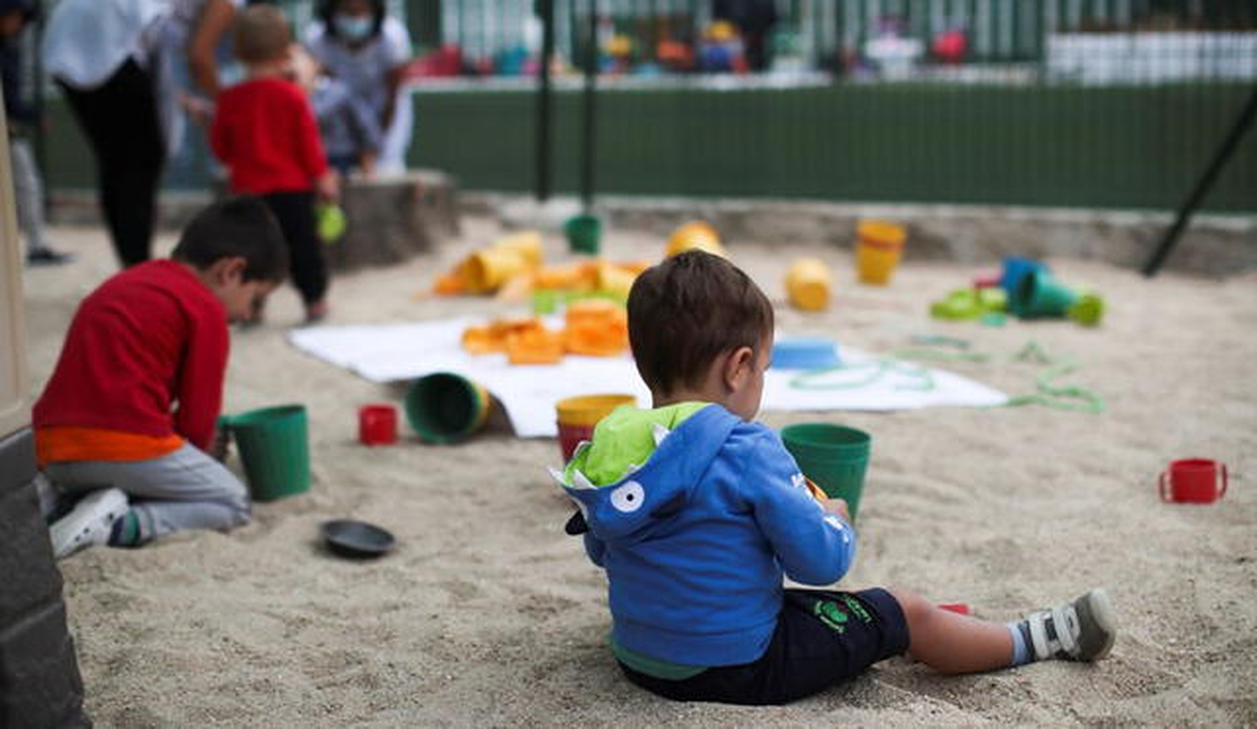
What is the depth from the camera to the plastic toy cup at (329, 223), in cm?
634.8
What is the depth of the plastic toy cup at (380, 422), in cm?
397.3
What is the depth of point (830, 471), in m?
2.920
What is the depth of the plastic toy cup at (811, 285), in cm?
603.9
